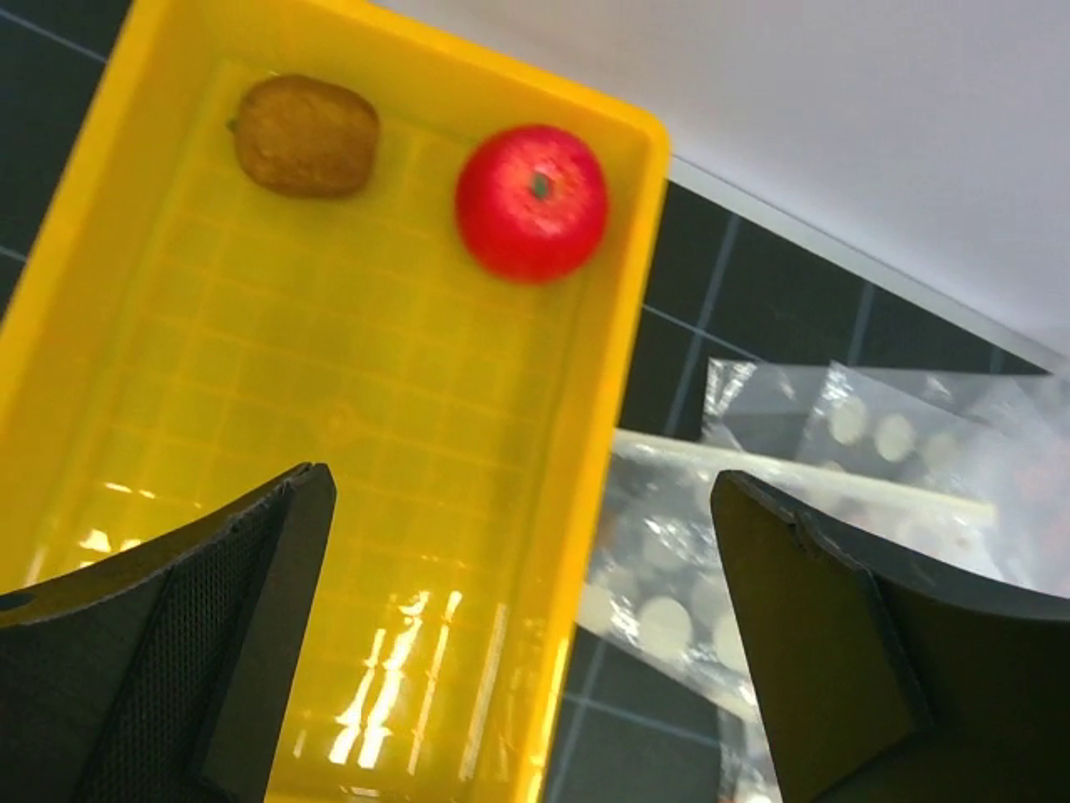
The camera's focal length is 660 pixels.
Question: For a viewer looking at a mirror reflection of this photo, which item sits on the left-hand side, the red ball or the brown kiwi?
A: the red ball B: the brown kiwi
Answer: A

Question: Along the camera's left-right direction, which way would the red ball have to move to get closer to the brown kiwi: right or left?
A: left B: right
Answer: A

